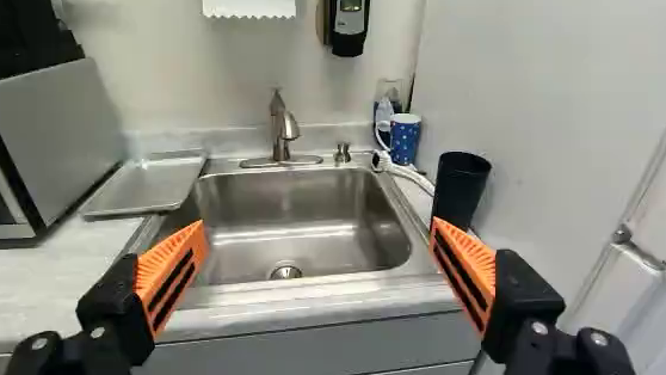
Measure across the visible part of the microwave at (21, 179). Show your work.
Real size ≈ 29.9 cm
Edges: (3, 79), (32, 236)
Apparent size = √((32 - 3)² + (236 - 79)²) = 160 px
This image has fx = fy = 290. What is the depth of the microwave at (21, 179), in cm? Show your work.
Distance from the camera = focal length · real size / apparent size = 290 · 29.9 / 160 = 54.2 cm
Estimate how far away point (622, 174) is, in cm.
32.1
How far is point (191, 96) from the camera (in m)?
0.89
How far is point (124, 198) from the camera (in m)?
0.70
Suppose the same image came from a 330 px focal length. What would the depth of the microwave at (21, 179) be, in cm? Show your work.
Distance from the camera = focal length · real size / apparent size = 330 · 29.9 / 160 = 61.7 cm
